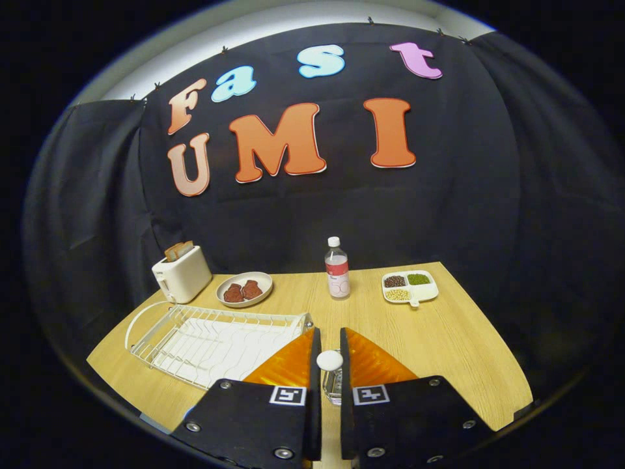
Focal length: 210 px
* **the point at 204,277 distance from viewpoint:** 70 centimeters
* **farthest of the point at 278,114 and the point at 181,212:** The point at 181,212
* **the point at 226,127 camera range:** 68 centimeters
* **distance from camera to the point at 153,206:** 86 centimeters
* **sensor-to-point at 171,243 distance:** 93 centimeters
